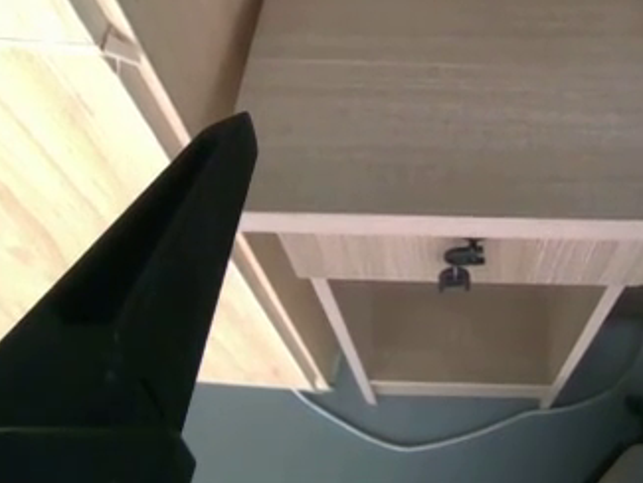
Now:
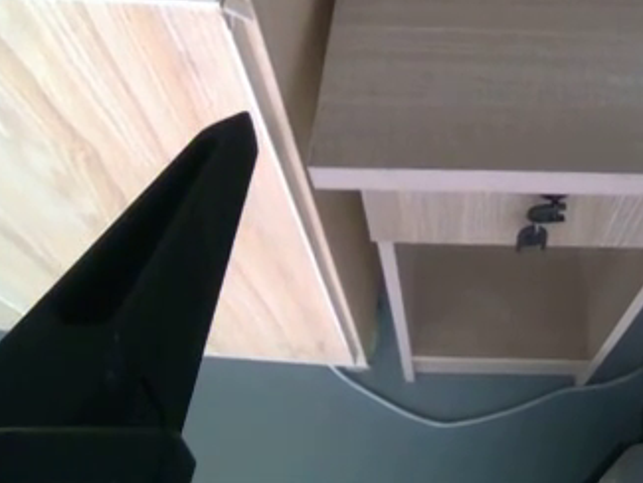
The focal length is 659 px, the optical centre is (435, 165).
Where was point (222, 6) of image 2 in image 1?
[103, 50]
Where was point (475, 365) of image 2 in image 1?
[435, 389]
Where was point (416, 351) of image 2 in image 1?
[373, 376]
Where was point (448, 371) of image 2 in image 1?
[409, 393]
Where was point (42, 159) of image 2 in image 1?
out of view
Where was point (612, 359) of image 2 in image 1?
[573, 383]
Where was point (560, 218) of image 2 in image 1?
[480, 260]
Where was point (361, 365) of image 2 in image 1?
[321, 387]
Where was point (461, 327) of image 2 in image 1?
[421, 351]
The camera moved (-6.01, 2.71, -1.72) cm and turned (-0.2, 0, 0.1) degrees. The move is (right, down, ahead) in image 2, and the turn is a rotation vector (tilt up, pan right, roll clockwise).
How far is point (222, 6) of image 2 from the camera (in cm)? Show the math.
Match in image 1: (103, 50)
Lens distortion: small
With the camera's turn undone = (103, 50) rotated by (0.2, 0, -0.1) degrees = (103, 48)
Shift in x = 103 - 222 = -119 px
Pixels from centre = 103 - 435 = -332 px
Depth = (focal length * move right - pixels from centre * move ahead) / shift = (659 * (-6.01) - (-332) * (-1.72)) / (-119) = (-3960.59 - 571.04) / (-119) = -4531.63 / (-119) = 38.1 cm
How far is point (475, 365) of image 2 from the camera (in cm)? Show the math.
Match in image 1: (435, 389)
Lens distortion: small
With the camera's turn undone = (435, 389) rotated by (0.2, 0, -0.1) degrees = (435, 386)
Shift in x = 435 - 475 = -40 px
Pixels from centre = 435 - 435 = 0 px
Depth = (focal length * move right - pixels from centre * move ahead) / shift = (659 * (-6.01) - 0 * (-1.72)) / (-40) = (-3960.59 - 0) / (-40) = -3960.59 / (-40) = 99.0 cm
